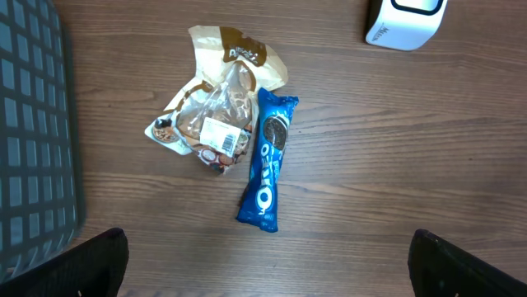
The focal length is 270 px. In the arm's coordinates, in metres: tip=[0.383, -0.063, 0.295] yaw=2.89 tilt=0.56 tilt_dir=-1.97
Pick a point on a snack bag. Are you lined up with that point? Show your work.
Snack bag: at (203, 127)
Where the gripper would land: (245, 191)
Offset right in the image ≈ -0.056 m
Offset up in the image ≈ 0.085 m
Image right, in the arm's axes = (cos(yaw), sin(yaw)) = (cos(2.89), sin(2.89)) = (-0.969, 0.249)
Image up, in the arm's axes = (-sin(yaw), cos(yaw)) = (-0.249, -0.969)
Move = offset right * image right + offset up * image up = -0.056 * (-0.969, 0.249) + 0.085 * (-0.249, -0.969) = (0.033, -0.096) m
Target = tip + move = (0.383, -0.063) + (0.033, -0.096) = (0.416, -0.159) m
Distance to move = sqrt(0.033^2 + (-0.096)^2) = 0.102 m
Lined up (within 0.02 m)? 0.102 >= 0.02, so no
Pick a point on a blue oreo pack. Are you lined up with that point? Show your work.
Blue oreo pack: at (258, 209)
Where the gripper would land: (245, 191)
Offset right in the image ≈ 0.018 m
Offset up in the image ≈ -0.022 m
Image right, in the arm's axes = (cos(yaw), sin(yaw)) = (cos(2.89), sin(2.89)) = (-0.969, 0.249)
Image up, in the arm's axes = (-sin(yaw), cos(yaw)) = (-0.249, -0.969)
Move = offset right * image right + offset up * image up = 0.018 * (-0.969, 0.249) + (-0.022) * (-0.249, -0.969) = (-0.012, 0.026) m
Target = tip + move = (0.383, -0.063) + (-0.012, 0.026) = (0.371, -0.037) m
Distance to move = sqrt((-0.012)^2 + 0.026^2) = 0.029 m
Lined up (within 0.02 m)? 0.029 >= 0.02, so no
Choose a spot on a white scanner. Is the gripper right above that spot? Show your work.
White scanner: at (405, 20)
Where the gripper would land: (245, 191)
Offset right in the image ≈ 0.216 m
Offset up in the image ≈ 0.240 m
Image right, in the arm's axes = (cos(yaw), sin(yaw)) = (cos(2.89), sin(2.89)) = (-0.969, 0.249)
Image up, in the arm's axes = (-sin(yaw), cos(yaw)) = (-0.249, -0.969)
Move = offset right * image right + offset up * image up = 0.216 * (-0.969, 0.249) + 0.240 * (-0.249, -0.969) = (-0.269, -0.179) m
Target = tip + move = (0.383, -0.063) + (-0.269, -0.179) = (0.114, -0.242) m
Distance to move = sqrt((-0.269)^2 + (-0.179)^2) = 0.323 m
Lined up (within 0.02 m)? 0.323 >= 0.02, so no
